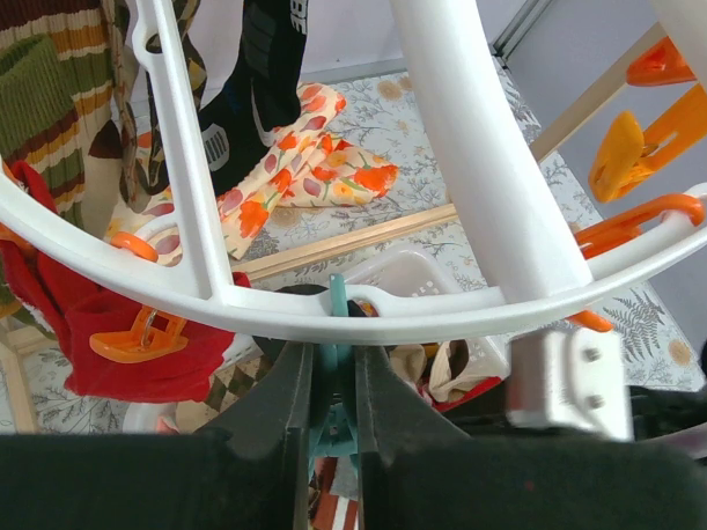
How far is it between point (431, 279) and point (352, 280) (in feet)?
0.303

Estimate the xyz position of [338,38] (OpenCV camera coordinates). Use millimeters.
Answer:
(-22, -323, 714)

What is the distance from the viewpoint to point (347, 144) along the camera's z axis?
677 mm

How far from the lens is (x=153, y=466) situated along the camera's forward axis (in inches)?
1.28

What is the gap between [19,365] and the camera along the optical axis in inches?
17.74

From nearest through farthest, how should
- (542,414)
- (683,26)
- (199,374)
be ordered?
1. (683,26)
2. (542,414)
3. (199,374)

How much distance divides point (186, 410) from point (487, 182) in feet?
1.216

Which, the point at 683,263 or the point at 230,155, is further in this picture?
the point at 683,263

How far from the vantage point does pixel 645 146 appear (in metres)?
0.179

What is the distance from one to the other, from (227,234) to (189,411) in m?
0.218

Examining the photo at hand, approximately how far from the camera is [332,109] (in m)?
0.623

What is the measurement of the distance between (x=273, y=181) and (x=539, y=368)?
444 mm

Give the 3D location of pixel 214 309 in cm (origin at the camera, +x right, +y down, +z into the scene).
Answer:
(-3.1, 1.0, 11.0)

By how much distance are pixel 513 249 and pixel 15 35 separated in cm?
27.8

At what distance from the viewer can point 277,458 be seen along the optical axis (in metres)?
0.060

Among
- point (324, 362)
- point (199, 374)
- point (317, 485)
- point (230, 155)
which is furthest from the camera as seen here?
point (230, 155)

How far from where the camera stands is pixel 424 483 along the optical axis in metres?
0.040

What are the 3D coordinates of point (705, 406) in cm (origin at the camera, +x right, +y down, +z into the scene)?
(16.4, 6.6, 23.1)

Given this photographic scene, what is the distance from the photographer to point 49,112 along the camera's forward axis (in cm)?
25.4

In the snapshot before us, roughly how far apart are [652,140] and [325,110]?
1.599ft

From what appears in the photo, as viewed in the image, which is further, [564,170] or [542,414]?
[564,170]

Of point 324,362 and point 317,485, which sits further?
point 317,485

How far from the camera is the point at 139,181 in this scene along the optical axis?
0.451 metres
